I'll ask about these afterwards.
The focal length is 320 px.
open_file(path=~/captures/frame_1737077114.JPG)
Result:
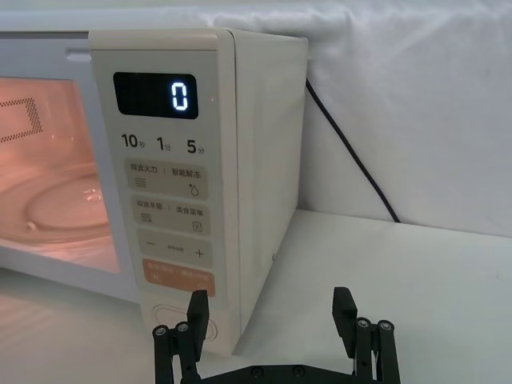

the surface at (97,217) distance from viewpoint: 39 centimetres
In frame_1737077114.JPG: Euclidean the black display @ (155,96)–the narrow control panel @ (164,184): 5 centimetres
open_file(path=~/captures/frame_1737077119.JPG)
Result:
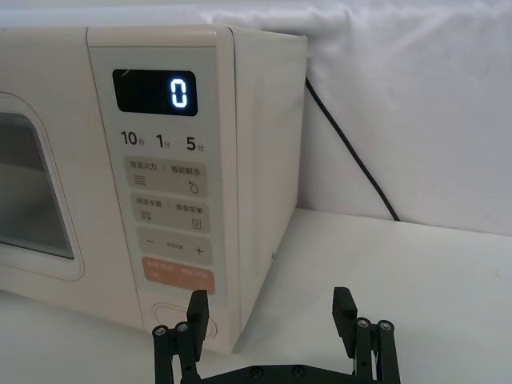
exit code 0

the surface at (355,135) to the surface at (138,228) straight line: 33 centimetres
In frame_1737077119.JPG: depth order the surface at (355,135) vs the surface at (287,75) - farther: the surface at (355,135)
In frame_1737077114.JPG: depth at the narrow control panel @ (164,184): 20 centimetres
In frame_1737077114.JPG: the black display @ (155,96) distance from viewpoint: 18 centimetres
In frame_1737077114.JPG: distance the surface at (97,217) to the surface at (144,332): 16 centimetres
